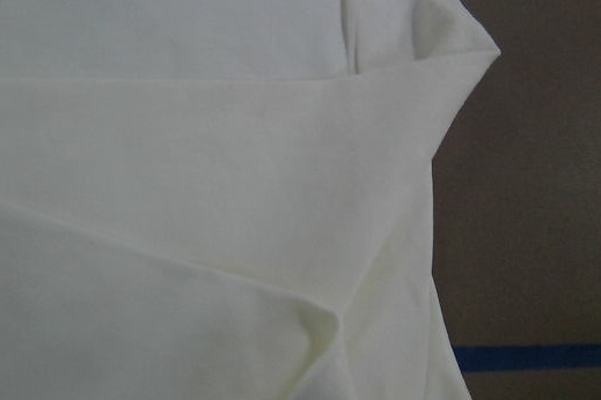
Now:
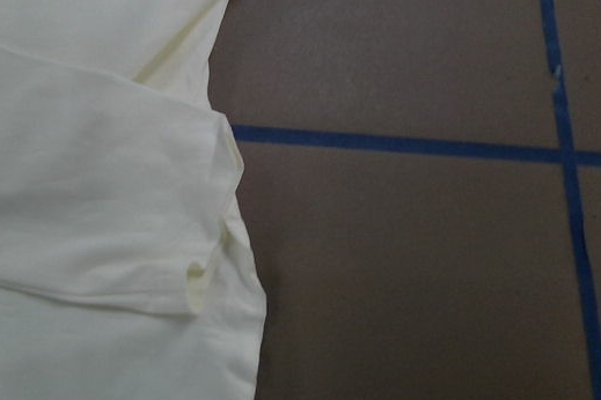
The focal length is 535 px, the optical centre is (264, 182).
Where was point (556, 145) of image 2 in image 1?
out of view
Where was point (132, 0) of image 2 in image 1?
[306, 153]
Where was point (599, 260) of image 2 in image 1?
out of view
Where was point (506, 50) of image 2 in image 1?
out of view
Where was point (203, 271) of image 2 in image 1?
out of view
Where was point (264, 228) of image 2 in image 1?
out of view
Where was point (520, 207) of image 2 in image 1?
out of view
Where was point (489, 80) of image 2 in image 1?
out of view
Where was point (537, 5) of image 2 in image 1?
out of view
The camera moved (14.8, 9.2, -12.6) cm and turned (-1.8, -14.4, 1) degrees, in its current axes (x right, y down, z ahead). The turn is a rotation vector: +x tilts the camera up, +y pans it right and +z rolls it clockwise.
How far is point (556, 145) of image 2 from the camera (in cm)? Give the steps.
Match in image 1: out of view, so can't triangulate
Estimated depth: about 33.3 cm
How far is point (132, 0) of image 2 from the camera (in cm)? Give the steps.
Match in image 1: (306, 153)
Lens distortion: small
Without the rotation = (306, 153) rotated by (1.8, 14.4, -1) degrees = (447, 132)
Shift in x = 447 - 132 = 315 px
Pixels from centre = 447 - 264 = 183 px
Depth = (focal length * move right - pixels from centre * move ahead) / shift = (535 * 14.8 - 183 * (-12.6)) / 315 = (7918 - (-2305.8)) / 315 = 10223.8 / 315 = 32.5 cm
